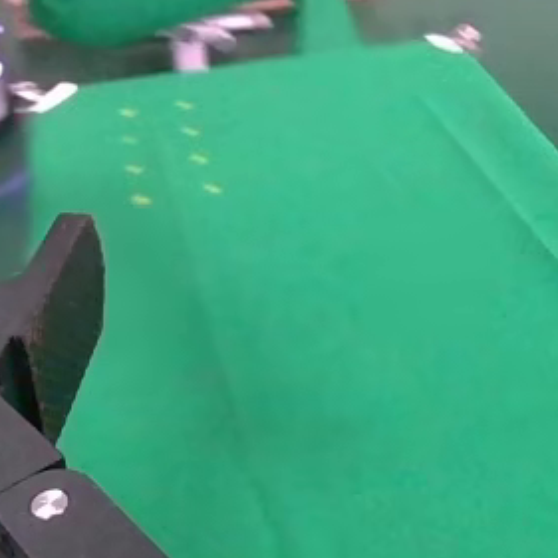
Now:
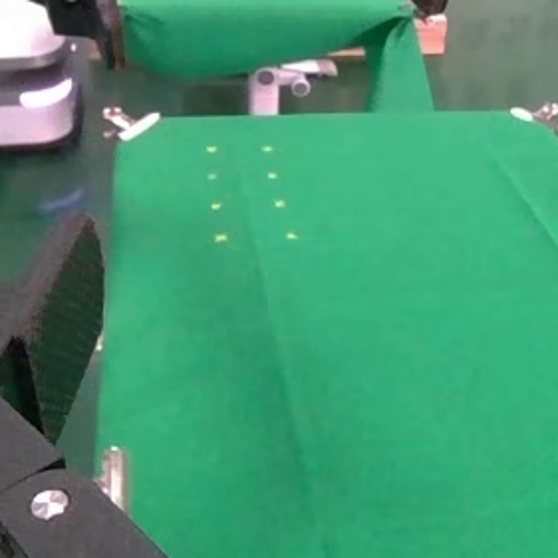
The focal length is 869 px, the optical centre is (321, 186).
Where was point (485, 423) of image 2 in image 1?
[416, 354]
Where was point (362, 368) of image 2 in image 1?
[290, 314]
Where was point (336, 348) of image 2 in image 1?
[263, 297]
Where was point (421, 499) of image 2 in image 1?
[355, 436]
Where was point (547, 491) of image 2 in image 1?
[480, 412]
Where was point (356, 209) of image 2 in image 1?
[278, 156]
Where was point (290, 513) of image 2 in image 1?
[224, 466]
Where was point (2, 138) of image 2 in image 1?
out of view
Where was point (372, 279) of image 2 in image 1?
[297, 223]
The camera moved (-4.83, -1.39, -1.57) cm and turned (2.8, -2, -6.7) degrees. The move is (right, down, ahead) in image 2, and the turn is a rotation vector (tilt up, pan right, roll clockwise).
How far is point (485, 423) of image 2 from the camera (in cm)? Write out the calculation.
Match in image 1: (416, 354)
Lens distortion: small
With the camera's turn undone = (416, 354) rotated by (-2.8, 2, 6.7) degrees = (425, 411)
Disparity in x = 425 - 485 = -60 px
Pixels from centre = 425 - 321 = 104 px
Depth = (focal length · move right - pixels from centre · move ahead) / disparity = (869 · (-4.83) - 104 · (-1.57)) / (-60) = (-4197.27 - (-163.28)) / (-60) = -4033.99 / (-60) = 67.2 cm
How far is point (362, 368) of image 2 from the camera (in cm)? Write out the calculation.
Match in image 1: (290, 314)
Lens distortion: small
With the camera's turn undone = (290, 314) rotated by (-2.8, 2, 6.7) degrees = (303, 355)
Disparity in x = 303 - 362 = -59 px
Pixels from centre = 303 - 321 = -18 px
Depth = (focal length · move right - pixels from centre · move ahead) / disparity = (869 · (-4.83) - (-18) · (-1.57)) / (-59) = (-4197.27 - 28.26) / (-59) = -4225.53 / (-59) = 71.6 cm
